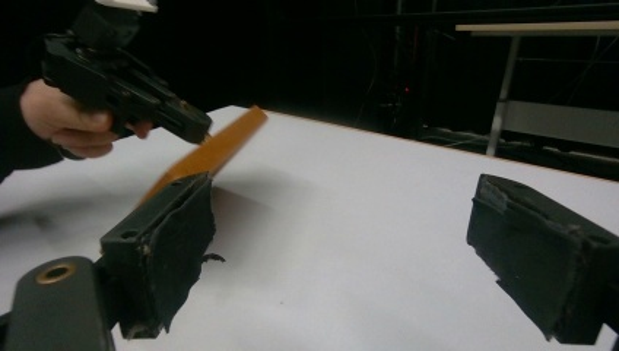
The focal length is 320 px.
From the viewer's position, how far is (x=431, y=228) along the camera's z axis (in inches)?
12.10

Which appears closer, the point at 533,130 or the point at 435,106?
the point at 533,130

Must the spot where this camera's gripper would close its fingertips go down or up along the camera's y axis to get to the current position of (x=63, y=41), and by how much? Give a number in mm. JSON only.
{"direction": "up", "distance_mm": 113}

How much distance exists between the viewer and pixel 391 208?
0.343 metres

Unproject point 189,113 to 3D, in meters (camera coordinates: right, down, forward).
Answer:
(-0.103, -0.053, 0.272)

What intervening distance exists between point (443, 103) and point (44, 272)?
77.31 inches

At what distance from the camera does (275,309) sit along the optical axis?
234 mm

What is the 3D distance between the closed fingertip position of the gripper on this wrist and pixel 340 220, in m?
0.221

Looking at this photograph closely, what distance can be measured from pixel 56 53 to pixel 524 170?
502 millimetres

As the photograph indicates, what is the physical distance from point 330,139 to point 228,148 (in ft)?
0.911

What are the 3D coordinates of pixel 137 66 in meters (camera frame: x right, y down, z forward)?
(-0.159, -0.101, 0.293)

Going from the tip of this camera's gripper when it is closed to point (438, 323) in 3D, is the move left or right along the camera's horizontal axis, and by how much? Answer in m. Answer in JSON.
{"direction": "right", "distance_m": 0.080}

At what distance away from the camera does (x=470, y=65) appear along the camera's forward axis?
1649mm

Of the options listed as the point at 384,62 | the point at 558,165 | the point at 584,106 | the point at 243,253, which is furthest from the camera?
the point at 384,62

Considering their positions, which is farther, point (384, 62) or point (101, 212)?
point (384, 62)

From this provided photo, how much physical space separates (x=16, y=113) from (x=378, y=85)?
4.839ft

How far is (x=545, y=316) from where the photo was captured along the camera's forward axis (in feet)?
0.227

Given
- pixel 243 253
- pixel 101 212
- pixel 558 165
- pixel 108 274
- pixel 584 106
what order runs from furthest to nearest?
pixel 558 165 > pixel 584 106 > pixel 101 212 > pixel 243 253 > pixel 108 274

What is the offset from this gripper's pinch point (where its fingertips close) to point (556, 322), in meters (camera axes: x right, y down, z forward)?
(0.044, 0.025, -0.046)

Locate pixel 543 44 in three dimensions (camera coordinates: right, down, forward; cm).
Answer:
(104.6, -58.0, 140.2)

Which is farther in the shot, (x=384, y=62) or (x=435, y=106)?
(x=384, y=62)

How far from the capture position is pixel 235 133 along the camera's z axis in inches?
11.83

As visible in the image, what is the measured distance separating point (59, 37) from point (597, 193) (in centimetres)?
54.5

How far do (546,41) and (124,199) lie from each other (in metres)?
1.744

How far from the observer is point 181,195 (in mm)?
81

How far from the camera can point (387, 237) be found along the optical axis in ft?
0.981

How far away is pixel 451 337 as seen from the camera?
206 mm
